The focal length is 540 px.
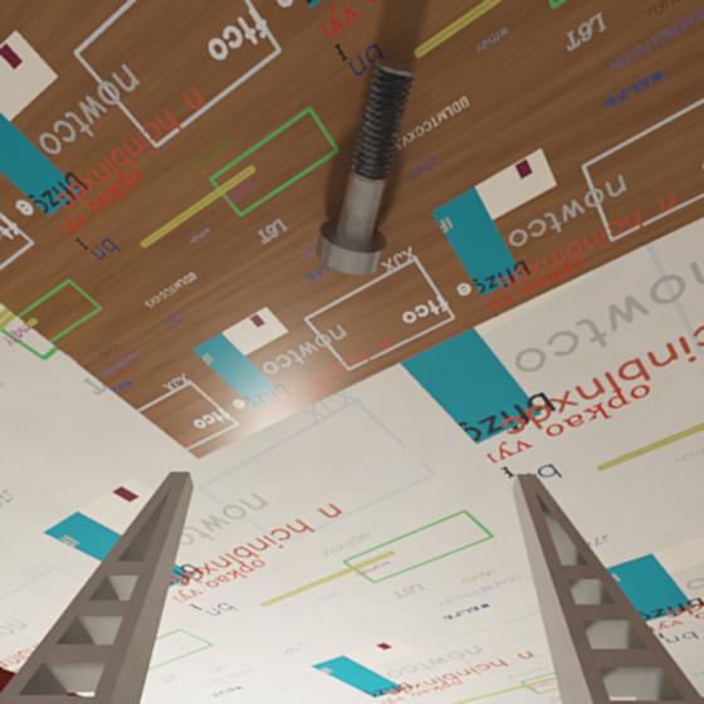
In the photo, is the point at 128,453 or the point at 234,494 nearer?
the point at 128,453

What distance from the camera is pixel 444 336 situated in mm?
367

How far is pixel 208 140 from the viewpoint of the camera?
285 mm

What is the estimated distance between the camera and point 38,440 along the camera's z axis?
0.435 meters

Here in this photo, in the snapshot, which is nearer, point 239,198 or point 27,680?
point 27,680

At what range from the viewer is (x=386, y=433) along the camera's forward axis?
42.8cm

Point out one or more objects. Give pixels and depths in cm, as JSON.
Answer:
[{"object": "bolt", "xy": [367, 176], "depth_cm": 27.0}]

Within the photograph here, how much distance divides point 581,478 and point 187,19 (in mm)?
435

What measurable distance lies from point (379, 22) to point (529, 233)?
141 millimetres

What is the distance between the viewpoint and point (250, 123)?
0.280 metres

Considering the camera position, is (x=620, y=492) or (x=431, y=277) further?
(x=620, y=492)

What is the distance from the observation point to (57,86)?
0.269 meters

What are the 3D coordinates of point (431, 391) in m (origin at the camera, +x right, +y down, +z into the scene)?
(0.059, 0.029, 0.400)

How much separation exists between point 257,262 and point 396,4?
0.509ft

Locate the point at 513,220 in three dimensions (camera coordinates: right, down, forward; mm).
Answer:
(94, -76, 313)

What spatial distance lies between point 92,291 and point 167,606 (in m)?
0.423

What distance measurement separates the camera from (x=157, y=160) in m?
0.292

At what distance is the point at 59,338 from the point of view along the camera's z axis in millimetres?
369
